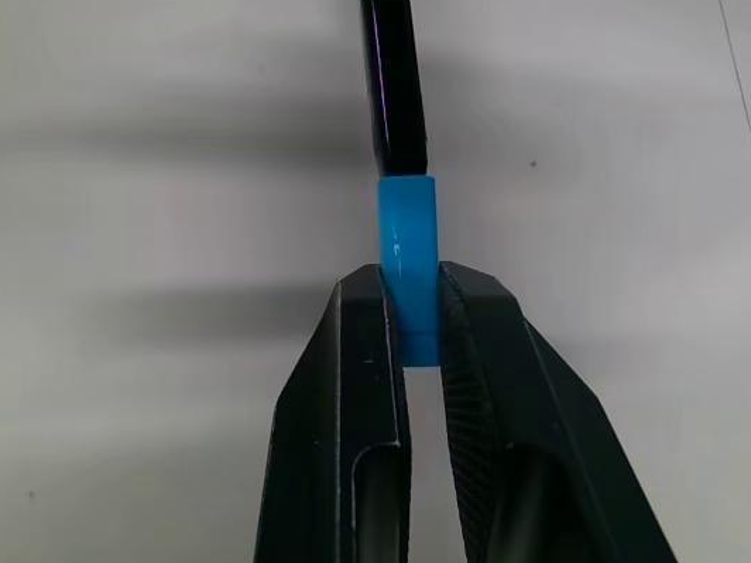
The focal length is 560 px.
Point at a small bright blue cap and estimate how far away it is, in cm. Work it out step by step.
Pixel: (407, 251)
Endpoints: (407, 175), (412, 365)
Size in pixels = √((412 − 407)² + (365 − 175)²) = 190 px
Real size ≈ 3.2 cm
Depth = focal length × real size / size in pixels = 560 × 3.2 / 190 = 9.4 cm
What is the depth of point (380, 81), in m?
0.10
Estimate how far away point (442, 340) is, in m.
0.09
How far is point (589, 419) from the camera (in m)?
0.06
